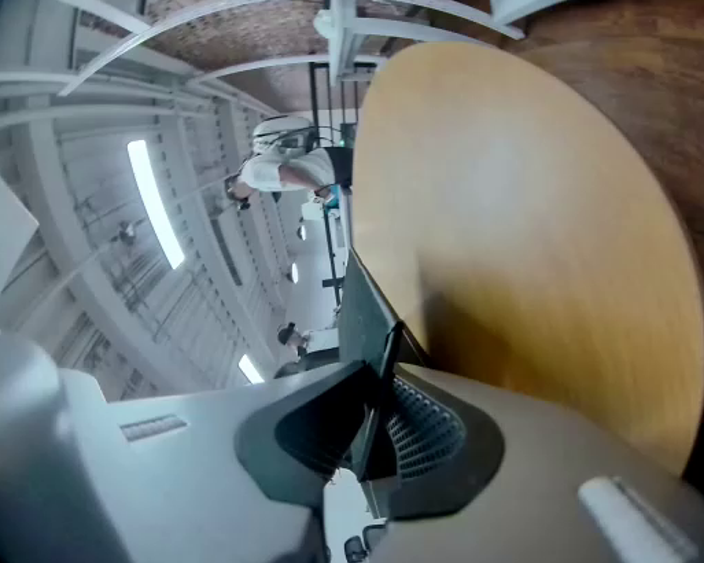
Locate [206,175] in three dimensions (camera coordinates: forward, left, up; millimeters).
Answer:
(2787, 2385, 1643)

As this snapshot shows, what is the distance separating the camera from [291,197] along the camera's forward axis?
4.611 metres

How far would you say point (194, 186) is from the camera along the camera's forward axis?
2227mm

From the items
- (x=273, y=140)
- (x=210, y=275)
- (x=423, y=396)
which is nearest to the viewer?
(x=423, y=396)

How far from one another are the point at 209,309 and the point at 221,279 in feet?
1.687

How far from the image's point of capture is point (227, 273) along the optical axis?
3158 mm

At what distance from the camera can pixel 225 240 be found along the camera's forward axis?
3.144 meters

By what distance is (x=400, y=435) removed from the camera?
3.61 inches

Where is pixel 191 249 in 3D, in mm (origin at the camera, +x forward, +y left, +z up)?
(2650, 2340, 427)

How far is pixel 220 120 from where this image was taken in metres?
2.838

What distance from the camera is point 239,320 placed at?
145.45 inches

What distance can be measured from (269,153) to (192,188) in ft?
6.131

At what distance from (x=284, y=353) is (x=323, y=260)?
229.6 centimetres

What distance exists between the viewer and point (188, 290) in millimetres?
2569

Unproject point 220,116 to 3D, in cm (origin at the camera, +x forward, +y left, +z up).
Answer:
(278.4, 245.8, 286.1)

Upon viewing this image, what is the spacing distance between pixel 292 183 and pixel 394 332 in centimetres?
132.0

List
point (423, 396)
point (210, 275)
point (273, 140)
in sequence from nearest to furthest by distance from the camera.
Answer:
point (423, 396), point (273, 140), point (210, 275)

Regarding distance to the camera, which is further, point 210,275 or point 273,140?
point 210,275

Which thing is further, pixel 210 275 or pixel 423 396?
pixel 210 275

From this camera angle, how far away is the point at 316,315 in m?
4.569

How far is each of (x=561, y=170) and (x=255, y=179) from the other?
147.0cm

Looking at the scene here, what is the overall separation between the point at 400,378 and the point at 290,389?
1.95 inches
